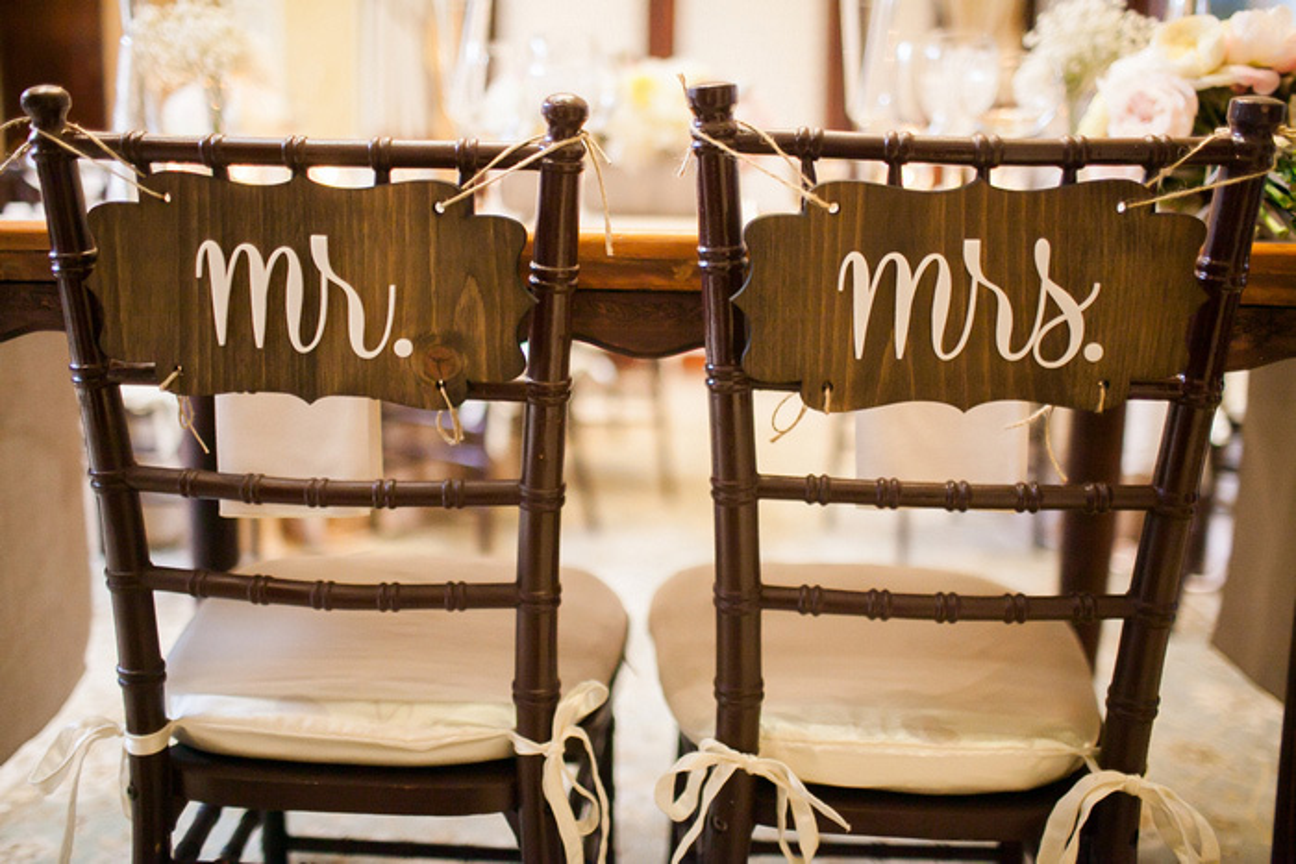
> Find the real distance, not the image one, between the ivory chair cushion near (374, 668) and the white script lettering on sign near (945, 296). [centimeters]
56.7 cm.
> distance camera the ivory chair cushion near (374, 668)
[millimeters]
1334 mm.
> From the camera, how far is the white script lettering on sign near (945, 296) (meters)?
1.155 m.
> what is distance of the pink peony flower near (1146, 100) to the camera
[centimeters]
157.5 cm.
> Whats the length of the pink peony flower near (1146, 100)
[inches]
4.0 in.
